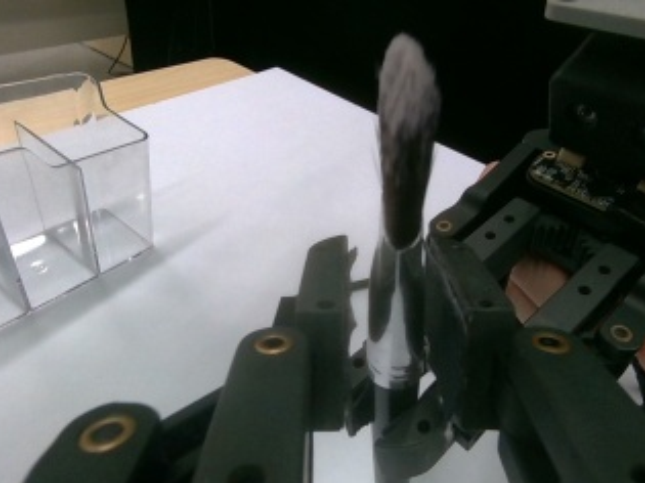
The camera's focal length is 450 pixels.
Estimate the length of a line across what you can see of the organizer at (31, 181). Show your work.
Real size: about 12.6 cm
Edges: (30, 80), (30, 312)
Size in pixels = 312 - 80 = 232 px
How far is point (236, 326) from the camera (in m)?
0.271
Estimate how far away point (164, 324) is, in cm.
26.0
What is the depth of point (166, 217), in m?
0.328
